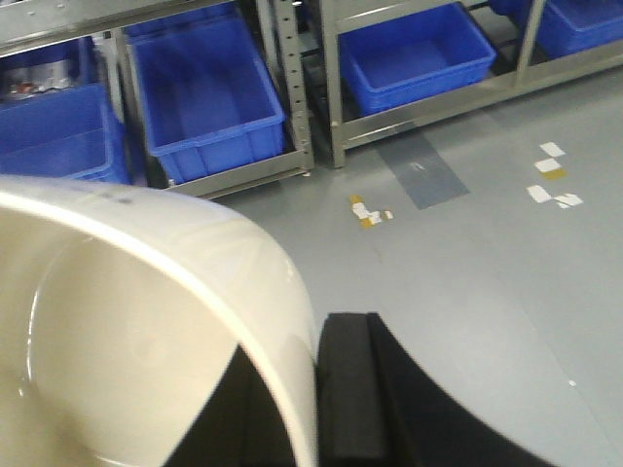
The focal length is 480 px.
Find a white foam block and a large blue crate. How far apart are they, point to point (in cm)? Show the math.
White foam block: pixel (552, 150), depth: about 150.9 cm
Large blue crate: pixel (212, 114), depth: about 144.6 cm
Gap across the image: about 104.4 cm
Depth gap = 150.9 - 144.6 = 6.3 cm
Straight-line distance = sqrt(gap across the image^2 + depth gap^2) = sqrt(104.4^2 + 6.3^2) = 104.6 cm
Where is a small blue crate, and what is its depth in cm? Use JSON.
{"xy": [414, 57], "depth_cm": 159.7}
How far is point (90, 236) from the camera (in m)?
0.160
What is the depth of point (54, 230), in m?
0.154
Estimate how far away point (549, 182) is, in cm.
143.3
